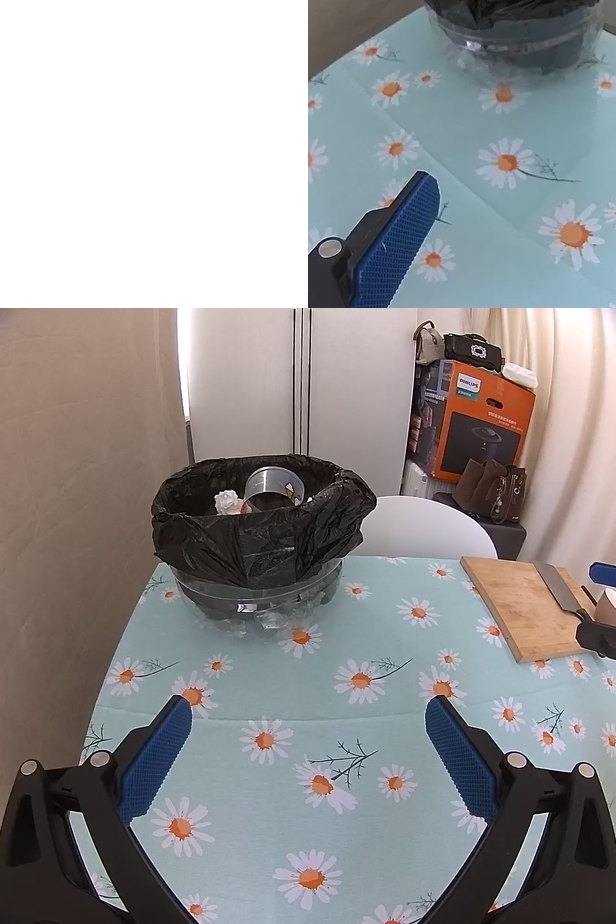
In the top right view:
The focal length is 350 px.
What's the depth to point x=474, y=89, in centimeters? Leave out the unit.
44.2
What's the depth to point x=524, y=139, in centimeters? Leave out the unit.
38.2
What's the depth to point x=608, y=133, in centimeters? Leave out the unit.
36.3
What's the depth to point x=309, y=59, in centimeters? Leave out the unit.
71.1
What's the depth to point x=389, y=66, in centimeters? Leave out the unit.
50.4
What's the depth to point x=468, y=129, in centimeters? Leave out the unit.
40.7
